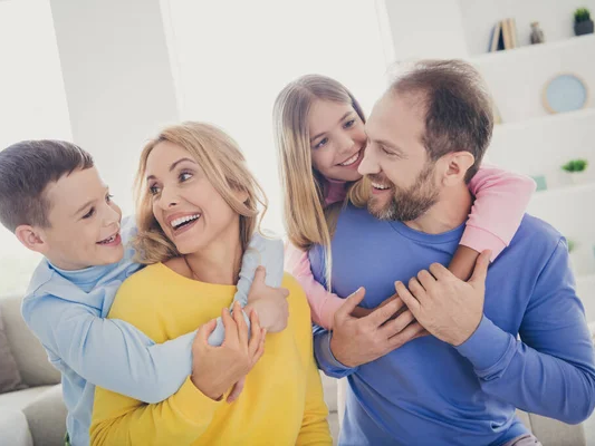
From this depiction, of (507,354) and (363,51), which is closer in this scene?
(507,354)

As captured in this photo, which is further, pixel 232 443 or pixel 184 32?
pixel 184 32

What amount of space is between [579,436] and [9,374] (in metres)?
2.76

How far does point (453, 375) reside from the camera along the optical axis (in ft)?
4.48

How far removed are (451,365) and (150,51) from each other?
11.5 feet

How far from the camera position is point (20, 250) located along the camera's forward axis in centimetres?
439

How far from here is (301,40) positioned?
4.40 metres

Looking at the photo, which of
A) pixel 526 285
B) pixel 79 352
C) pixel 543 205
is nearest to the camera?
pixel 79 352

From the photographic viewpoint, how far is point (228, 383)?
3.56 ft

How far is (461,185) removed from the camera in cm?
144

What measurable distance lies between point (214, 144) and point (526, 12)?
367cm

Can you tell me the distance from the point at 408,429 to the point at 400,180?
23.9 inches

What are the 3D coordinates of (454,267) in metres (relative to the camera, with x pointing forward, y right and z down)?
(1.28, 0.36, 0.10)

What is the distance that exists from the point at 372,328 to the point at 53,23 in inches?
160

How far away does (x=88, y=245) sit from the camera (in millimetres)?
1231

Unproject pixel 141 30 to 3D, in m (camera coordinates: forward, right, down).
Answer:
(4.12, -1.15, -1.42)

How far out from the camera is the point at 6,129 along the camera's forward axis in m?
4.49

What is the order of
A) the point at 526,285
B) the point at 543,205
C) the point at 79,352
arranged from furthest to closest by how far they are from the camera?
1. the point at 543,205
2. the point at 526,285
3. the point at 79,352

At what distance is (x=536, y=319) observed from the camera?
1.31 m

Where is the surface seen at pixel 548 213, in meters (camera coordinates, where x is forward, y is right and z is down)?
(4.09, 1.81, -0.07)

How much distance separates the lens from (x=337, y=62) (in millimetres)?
4393

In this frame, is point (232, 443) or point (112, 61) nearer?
point (232, 443)

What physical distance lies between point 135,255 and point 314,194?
50 cm
